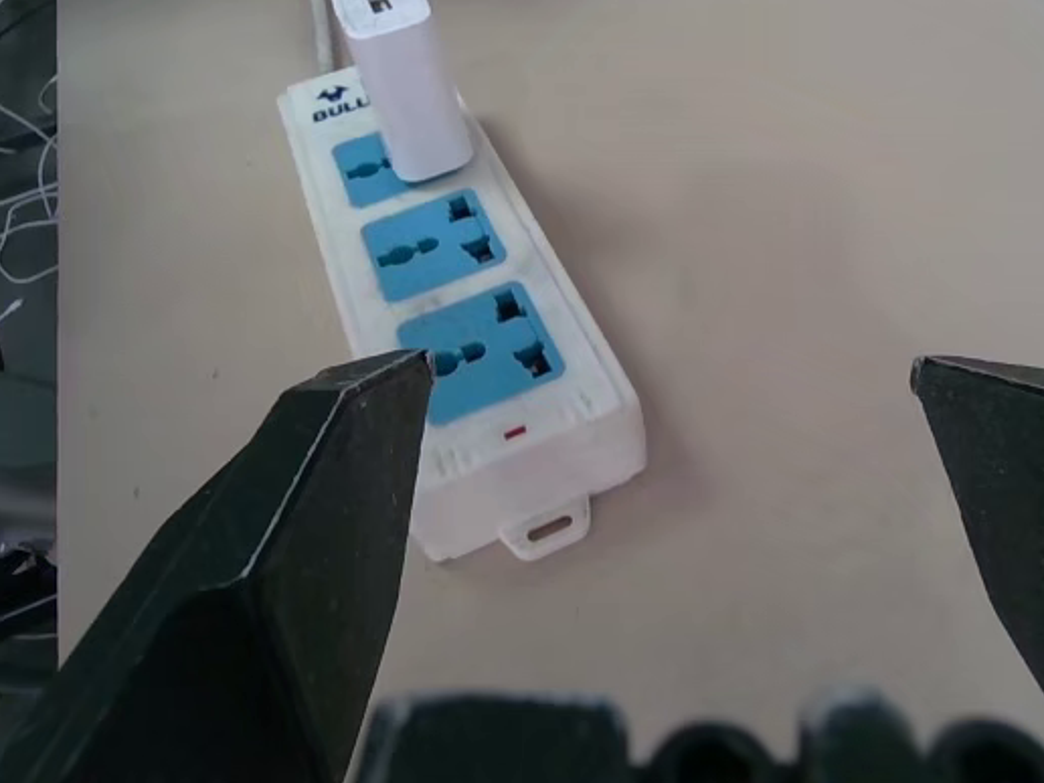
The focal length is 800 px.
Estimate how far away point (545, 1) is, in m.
0.351
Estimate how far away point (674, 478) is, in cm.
19.6
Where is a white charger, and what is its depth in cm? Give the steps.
Position in the image: (383, 7)
Edges: (365, 88), (441, 60)
Apparent size = sqrt((441 - 365)^2 + (88 - 60)^2) = 81 px
Real size: about 2.2 cm
Distance = focal length * real size / apparent size = 800 * 2.2 / 81 = 21.7 cm
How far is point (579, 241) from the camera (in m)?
0.251
